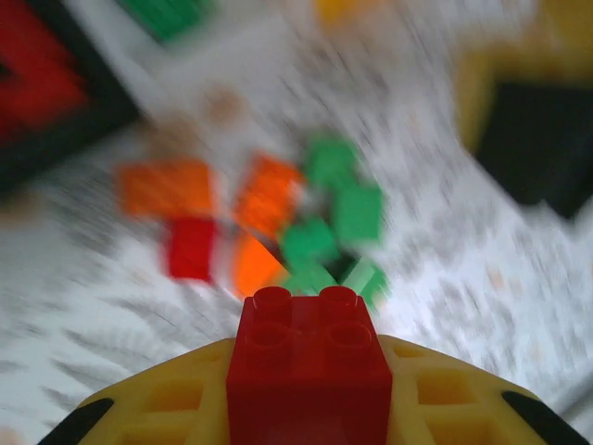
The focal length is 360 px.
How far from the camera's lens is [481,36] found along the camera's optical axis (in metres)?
0.285

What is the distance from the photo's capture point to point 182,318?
241 mm

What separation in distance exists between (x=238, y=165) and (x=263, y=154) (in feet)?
0.063

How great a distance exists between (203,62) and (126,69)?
51 mm

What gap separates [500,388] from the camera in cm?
6.4

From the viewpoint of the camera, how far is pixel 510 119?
4.51 inches

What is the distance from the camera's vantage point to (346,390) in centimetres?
6.4

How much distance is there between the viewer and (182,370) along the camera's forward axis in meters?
0.073

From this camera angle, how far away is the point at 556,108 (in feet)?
0.329

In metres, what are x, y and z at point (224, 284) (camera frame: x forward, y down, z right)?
(0.246, 0.042, -0.051)

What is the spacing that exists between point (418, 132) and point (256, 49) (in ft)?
0.440

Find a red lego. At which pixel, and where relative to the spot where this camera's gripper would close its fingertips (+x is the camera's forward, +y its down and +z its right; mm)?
(308, 366), offset (-27, -8, 0)

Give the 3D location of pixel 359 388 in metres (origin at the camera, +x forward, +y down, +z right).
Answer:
(0.064, 0.029, 0.011)

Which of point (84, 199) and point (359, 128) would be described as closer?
point (84, 199)

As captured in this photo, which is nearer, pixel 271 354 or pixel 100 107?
pixel 271 354

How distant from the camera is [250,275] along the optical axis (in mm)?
219

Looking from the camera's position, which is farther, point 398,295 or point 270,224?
point 398,295

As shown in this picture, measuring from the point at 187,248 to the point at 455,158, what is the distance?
0.207m
